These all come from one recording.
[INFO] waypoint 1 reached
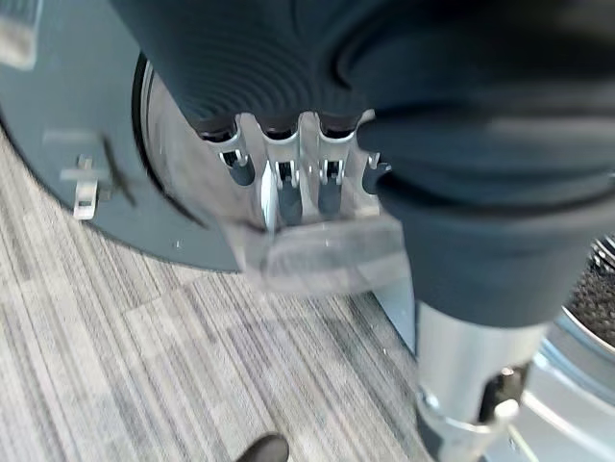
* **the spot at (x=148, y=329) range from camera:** 54.0 cm
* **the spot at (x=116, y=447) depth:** 47.0 cm
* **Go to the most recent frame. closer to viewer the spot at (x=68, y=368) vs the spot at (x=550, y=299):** the spot at (x=550, y=299)
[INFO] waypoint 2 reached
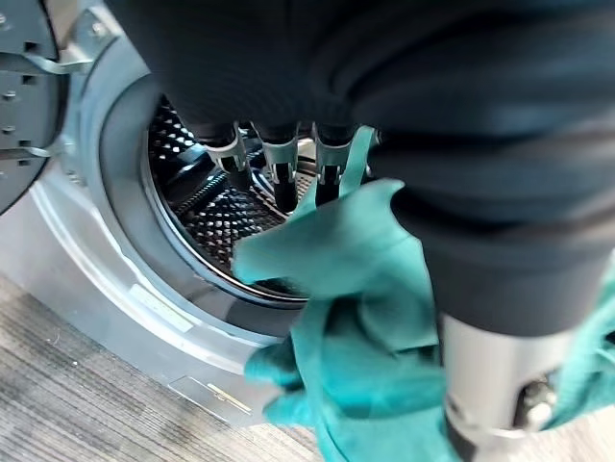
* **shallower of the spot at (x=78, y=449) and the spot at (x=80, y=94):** the spot at (x=80, y=94)
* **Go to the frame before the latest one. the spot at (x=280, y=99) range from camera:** 7.0 cm
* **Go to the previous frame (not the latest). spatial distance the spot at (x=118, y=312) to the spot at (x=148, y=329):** 5.9 cm
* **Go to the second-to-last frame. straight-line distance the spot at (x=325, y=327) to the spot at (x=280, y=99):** 60.4 cm
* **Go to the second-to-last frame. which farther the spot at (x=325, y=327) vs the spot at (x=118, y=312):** the spot at (x=325, y=327)
